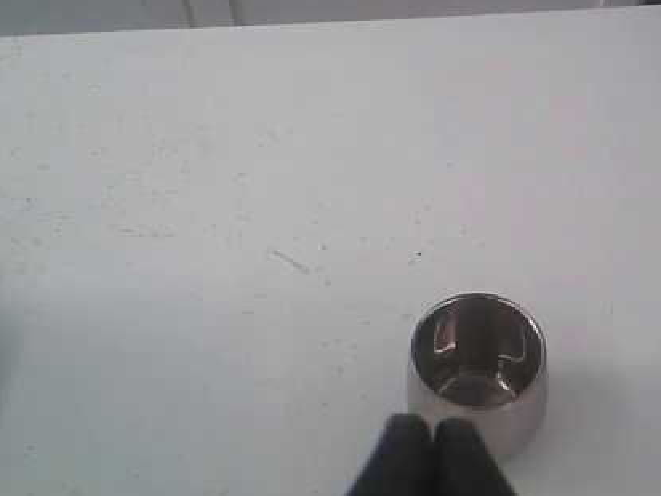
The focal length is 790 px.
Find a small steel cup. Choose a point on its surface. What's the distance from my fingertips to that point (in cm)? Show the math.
Where the fingertips would meet: at (428, 474), depth ≈ 12.0 cm
Small steel cup: at (477, 352), depth ≈ 43.4 cm
Forward = object depth - fingertip depth = 43.4 - 12.0 = 31.4 cm
Right of the fingertips ≈ 2.6 cm
Down from the fingertips ≈ 1.7 cm
Distance = √(forward² + right² + down²) = √(31.4² + 2.6² + 1.7²) = 31.6 cm
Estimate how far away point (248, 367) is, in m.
0.472
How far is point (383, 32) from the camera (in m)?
0.681
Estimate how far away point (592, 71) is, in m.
0.637
